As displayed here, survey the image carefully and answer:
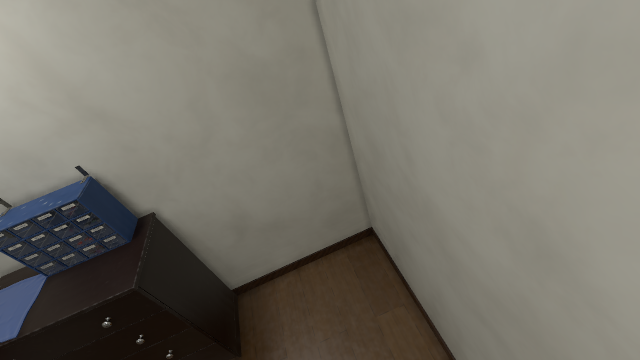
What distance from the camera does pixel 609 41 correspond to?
271mm

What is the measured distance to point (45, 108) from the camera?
103.8 cm

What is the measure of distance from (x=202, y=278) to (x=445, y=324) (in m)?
1.328

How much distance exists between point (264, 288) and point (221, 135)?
122.1cm

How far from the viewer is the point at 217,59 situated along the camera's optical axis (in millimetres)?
1115

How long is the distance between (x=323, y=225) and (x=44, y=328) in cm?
138.1

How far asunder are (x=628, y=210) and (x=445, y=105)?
32.9cm

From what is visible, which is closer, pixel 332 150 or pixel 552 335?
pixel 552 335

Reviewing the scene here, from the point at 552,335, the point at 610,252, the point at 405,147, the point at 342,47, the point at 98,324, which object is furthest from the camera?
the point at 98,324

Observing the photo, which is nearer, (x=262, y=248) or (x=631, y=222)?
(x=631, y=222)

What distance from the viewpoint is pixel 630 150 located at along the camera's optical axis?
0.292 m

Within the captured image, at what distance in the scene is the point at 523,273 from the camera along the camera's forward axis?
55.2cm

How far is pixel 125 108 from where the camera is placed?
43.98 inches

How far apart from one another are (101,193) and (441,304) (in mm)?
1573

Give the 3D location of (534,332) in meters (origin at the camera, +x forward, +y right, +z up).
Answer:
(0.602, 0.471, -0.335)

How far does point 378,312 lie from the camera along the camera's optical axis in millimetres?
1656

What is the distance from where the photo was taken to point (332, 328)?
5.454 ft

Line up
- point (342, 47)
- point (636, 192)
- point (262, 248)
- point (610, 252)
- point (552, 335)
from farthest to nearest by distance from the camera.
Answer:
point (262, 248) > point (342, 47) > point (552, 335) > point (610, 252) > point (636, 192)

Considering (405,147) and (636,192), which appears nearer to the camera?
(636,192)

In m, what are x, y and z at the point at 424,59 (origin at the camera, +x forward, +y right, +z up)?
(0.571, 0.218, 0.251)

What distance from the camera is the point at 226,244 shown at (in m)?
1.707

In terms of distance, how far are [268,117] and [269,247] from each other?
920 millimetres

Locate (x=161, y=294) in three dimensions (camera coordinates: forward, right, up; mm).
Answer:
(1220, -706, -510)
